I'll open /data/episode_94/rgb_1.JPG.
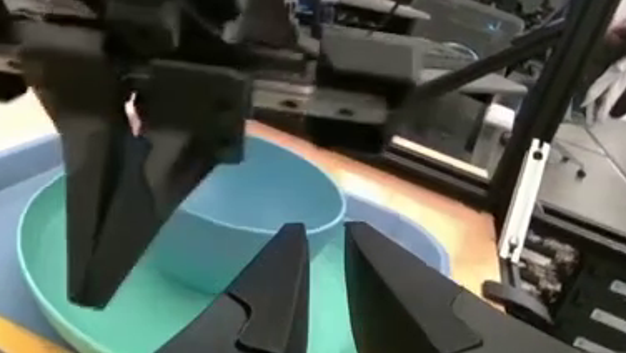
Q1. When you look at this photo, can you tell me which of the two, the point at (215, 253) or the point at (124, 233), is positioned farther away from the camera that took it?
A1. the point at (215, 253)

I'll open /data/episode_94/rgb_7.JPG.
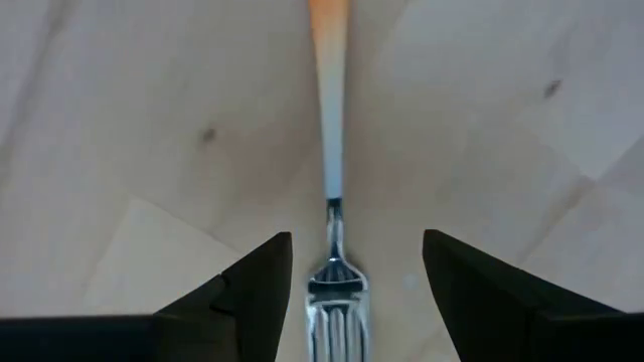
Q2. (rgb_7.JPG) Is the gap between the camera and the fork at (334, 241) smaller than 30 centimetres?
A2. yep

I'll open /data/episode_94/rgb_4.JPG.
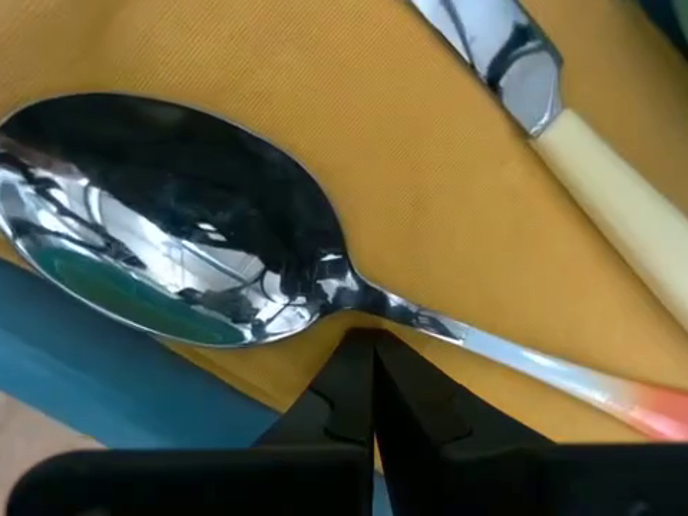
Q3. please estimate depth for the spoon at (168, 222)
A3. about 8.6 centimetres

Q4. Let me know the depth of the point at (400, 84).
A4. about 9.5 centimetres

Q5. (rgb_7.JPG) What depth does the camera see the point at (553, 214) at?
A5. about 11.9 centimetres

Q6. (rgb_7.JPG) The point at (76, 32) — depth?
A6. about 10.3 centimetres

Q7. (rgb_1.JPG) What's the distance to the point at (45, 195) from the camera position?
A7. about 34.8 centimetres

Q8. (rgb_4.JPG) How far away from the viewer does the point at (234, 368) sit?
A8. about 9.9 centimetres

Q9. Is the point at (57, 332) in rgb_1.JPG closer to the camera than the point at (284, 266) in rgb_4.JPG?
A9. nope

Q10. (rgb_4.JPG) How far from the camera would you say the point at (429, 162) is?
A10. about 9.9 centimetres

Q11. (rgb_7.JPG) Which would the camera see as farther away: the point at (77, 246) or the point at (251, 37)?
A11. the point at (77, 246)

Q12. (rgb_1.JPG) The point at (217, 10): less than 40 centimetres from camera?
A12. yep

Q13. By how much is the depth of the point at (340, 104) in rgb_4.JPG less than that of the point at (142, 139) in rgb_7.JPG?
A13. 2.1 centimetres

